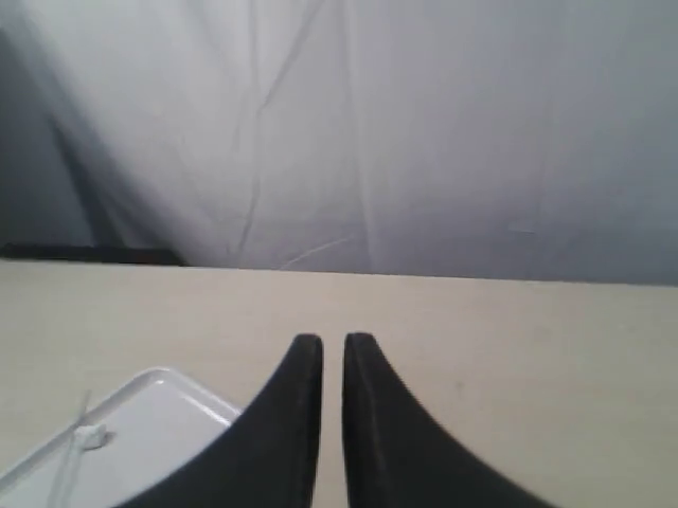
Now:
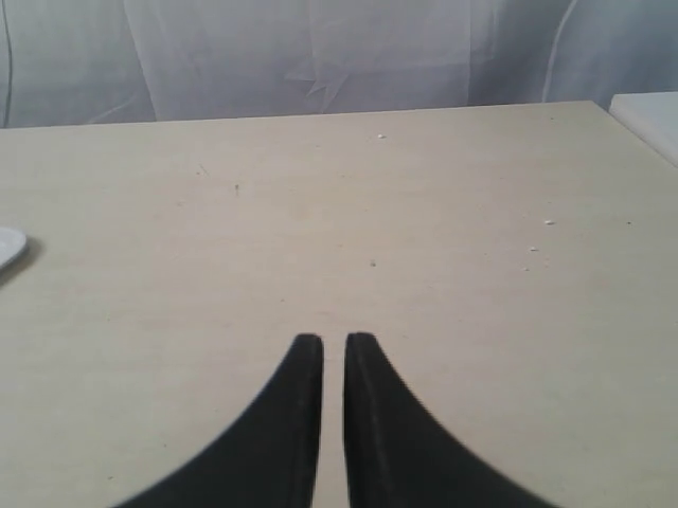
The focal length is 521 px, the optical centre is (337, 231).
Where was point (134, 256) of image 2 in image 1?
hidden
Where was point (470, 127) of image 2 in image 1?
out of view
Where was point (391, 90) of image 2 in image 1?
[628, 248]
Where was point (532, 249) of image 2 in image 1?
out of view
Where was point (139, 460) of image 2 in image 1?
out of view
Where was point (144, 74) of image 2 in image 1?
[366, 217]
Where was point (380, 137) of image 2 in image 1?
[626, 328]
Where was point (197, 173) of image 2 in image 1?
[424, 357]
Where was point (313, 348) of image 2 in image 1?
on the gripper
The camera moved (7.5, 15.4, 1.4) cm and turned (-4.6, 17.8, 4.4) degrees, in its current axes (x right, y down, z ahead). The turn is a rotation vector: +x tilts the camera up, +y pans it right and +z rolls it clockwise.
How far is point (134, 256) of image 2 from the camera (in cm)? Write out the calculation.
Match in image 1: hidden, so can't triangulate
Depth by eye: about 43.9 cm
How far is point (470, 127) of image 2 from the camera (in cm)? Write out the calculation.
Match in image 1: out of view, so can't triangulate
Depth by eye: about 65.0 cm
